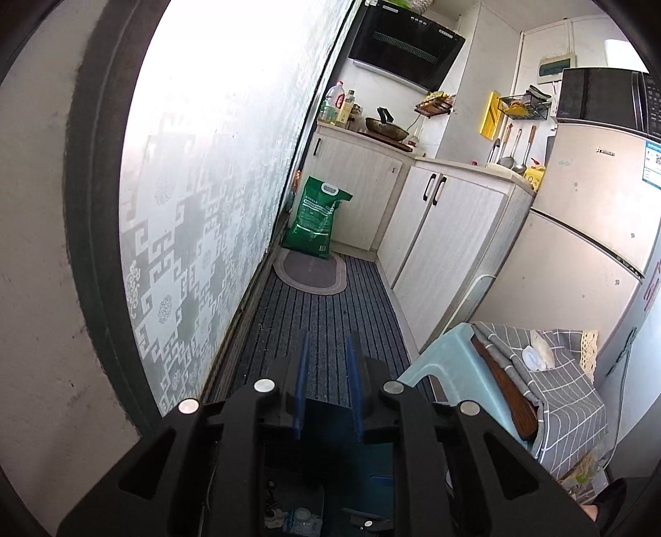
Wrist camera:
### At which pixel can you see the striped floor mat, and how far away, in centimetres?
(331, 314), 100 centimeters

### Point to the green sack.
(316, 219)

